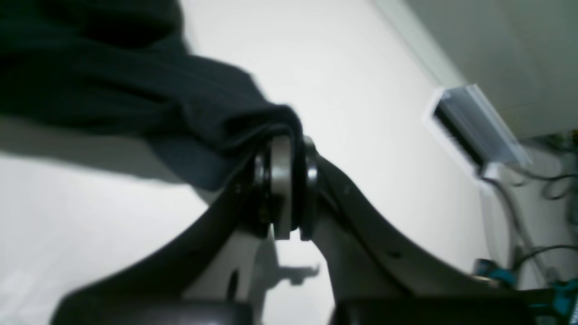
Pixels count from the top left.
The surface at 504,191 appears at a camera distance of 52.6 cm.
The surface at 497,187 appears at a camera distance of 51.9 cm.
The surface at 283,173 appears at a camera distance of 9.1 cm.
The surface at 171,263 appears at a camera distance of 5.3 cm.
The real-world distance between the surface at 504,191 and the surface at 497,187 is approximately 2.5 cm.
